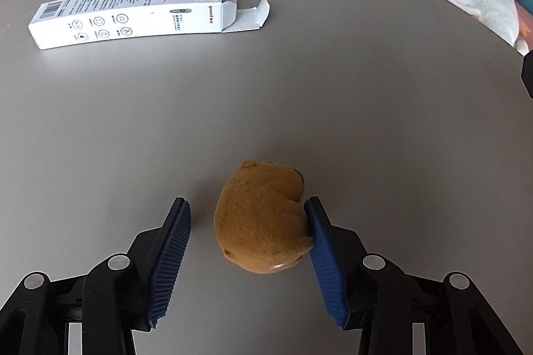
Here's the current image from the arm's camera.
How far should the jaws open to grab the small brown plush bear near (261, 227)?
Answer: I'd say 3.4 cm.
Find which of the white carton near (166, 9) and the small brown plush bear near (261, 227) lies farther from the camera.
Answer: Probably the white carton.
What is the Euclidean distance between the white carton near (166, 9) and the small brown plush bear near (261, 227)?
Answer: I get 13.7 cm.
